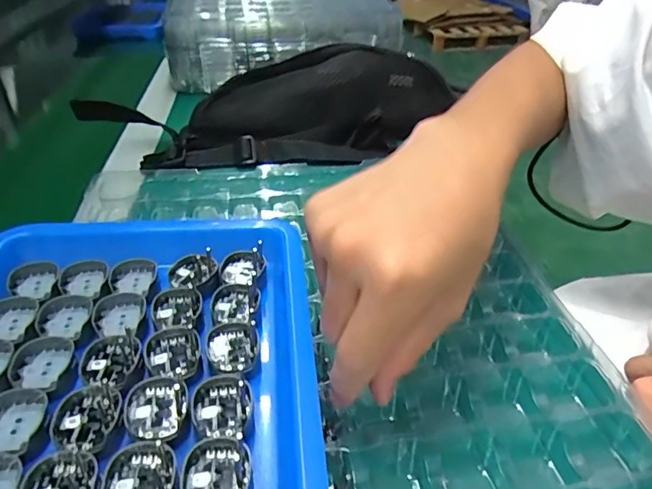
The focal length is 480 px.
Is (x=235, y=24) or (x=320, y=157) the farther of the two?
(x=235, y=24)

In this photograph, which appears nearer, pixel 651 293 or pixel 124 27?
pixel 651 293

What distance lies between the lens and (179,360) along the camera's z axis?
223mm

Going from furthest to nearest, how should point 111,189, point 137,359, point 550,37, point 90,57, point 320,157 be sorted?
point 90,57 > point 320,157 > point 111,189 > point 550,37 > point 137,359

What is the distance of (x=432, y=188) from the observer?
0.197 meters

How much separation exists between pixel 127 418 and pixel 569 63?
32.9cm

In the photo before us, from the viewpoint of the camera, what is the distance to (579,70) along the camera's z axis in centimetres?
30.5

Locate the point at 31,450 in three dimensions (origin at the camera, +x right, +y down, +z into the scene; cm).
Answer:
(-11.4, 8.0, 18.6)

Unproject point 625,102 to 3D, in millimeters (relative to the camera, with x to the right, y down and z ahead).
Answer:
(176, -84, 283)

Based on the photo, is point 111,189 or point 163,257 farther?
point 111,189

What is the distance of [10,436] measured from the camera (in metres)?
0.191

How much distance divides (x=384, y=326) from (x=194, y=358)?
0.097 meters

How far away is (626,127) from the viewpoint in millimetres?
288

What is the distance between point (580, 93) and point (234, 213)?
26.2 cm

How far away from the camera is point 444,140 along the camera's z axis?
0.218m

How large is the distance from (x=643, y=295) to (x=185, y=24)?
21.97 inches

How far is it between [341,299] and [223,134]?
34.3 cm

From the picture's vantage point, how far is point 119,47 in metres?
0.890

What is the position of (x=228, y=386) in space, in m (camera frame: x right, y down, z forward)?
(-0.043, 0.062, 0.211)

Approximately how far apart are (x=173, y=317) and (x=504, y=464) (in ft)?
0.565

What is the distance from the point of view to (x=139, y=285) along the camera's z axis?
0.267m

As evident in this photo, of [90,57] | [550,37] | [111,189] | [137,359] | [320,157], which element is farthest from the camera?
[90,57]

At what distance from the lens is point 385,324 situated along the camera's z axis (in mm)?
179
